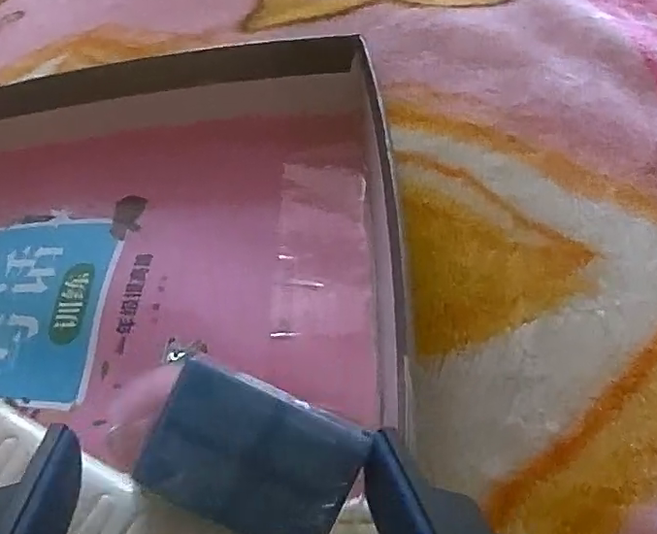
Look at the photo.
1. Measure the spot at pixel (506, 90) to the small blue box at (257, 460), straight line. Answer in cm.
Around 21cm
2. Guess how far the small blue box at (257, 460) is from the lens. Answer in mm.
Around 113mm
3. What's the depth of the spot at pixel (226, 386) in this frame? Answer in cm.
Around 12cm
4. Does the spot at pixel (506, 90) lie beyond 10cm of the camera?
Yes
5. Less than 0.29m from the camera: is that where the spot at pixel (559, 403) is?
Yes
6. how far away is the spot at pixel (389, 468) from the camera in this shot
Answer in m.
Around 0.10m
